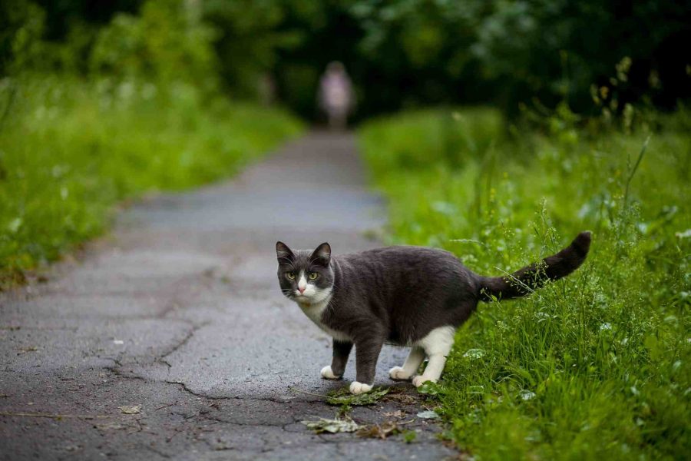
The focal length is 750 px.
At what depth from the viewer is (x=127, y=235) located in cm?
818

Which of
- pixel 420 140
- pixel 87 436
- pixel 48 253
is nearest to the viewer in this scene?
pixel 87 436

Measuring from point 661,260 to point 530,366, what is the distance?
207 centimetres

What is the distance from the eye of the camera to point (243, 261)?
7.24 meters

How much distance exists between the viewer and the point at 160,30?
50.7 ft

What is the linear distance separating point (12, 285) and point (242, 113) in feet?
57.3

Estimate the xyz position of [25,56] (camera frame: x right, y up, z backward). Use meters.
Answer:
(-3.23, 1.76, -7.60)

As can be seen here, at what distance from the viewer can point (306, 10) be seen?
1079 inches

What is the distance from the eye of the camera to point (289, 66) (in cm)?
3725

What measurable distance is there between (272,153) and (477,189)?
44.9 feet

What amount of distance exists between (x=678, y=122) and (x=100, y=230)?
6.19m

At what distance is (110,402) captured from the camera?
147 inches

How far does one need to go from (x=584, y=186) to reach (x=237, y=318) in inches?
121

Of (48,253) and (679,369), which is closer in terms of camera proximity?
(679,369)

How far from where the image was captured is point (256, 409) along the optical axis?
3715 mm

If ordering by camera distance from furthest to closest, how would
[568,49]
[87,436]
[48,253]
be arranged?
[568,49], [48,253], [87,436]

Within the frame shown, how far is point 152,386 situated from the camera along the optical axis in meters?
3.99

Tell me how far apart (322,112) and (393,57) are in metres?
18.4

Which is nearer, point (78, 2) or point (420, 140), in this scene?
point (78, 2)

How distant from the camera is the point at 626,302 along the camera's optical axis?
3.87 m

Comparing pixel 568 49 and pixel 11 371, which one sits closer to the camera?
pixel 11 371

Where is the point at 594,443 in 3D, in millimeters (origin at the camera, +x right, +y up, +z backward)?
(988, -845, -2984)

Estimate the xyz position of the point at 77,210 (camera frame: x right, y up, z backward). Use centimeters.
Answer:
(-275, 21, -773)
